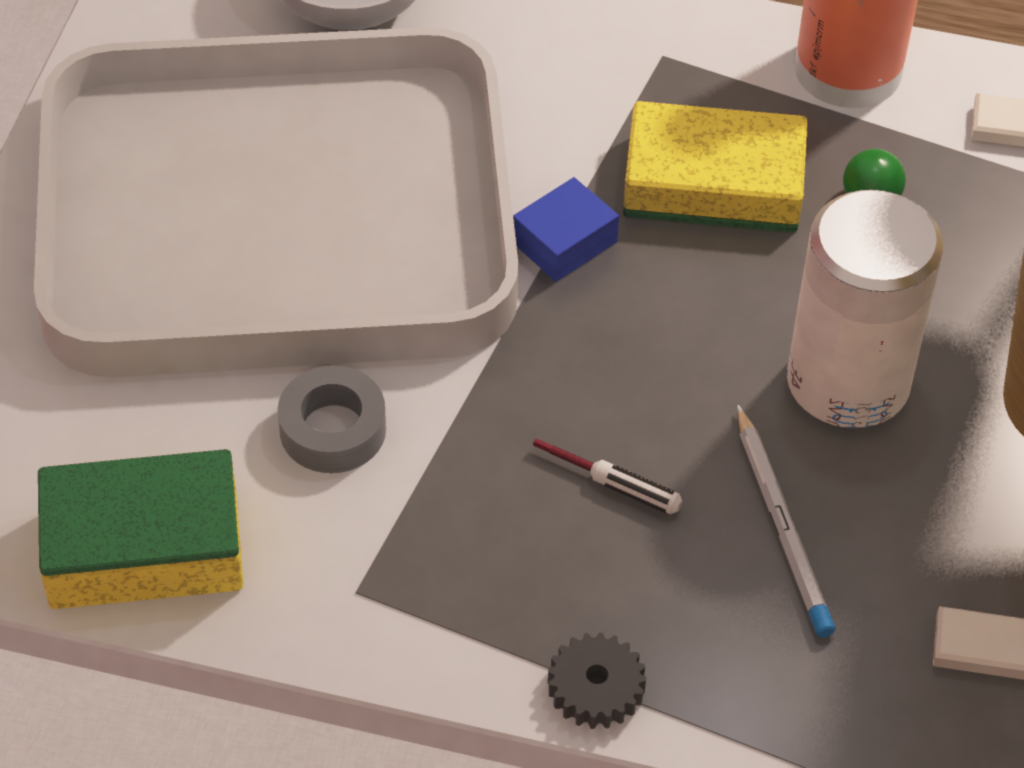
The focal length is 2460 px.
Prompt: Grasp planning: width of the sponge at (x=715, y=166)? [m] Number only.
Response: 0.07

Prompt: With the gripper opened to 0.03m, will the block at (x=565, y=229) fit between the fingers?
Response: No

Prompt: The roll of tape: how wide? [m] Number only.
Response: 0.06

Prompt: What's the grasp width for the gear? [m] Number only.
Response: 0.05

